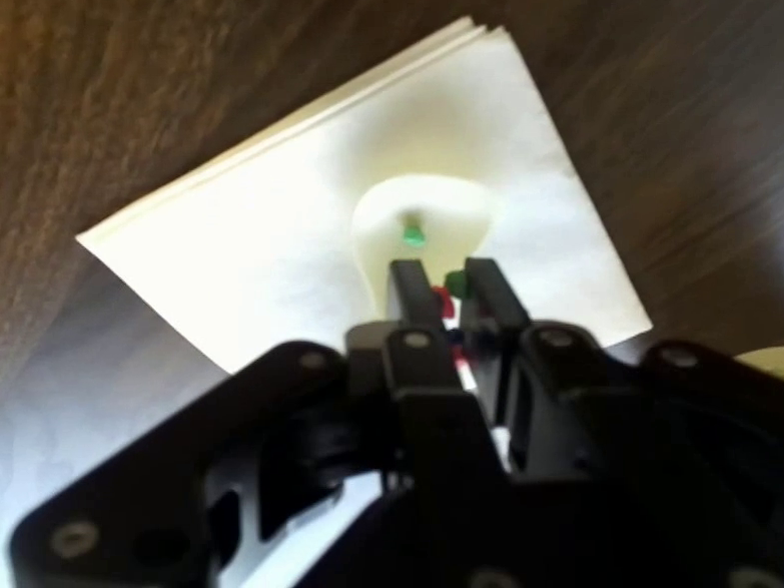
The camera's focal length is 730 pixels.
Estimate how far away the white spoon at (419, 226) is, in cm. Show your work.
Actual span ≈ 4.2 cm
Edges: (358, 267), (483, 185)
Apparent span = √((483 − 358)² + (267 − 185)²) = 149 px
Depth = focal length × actual span ÷ apparent span = 730 × 4.2 ÷ 149 = 20.6 cm
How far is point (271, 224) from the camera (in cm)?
20.1
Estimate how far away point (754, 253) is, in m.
0.212
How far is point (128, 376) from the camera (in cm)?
25.0
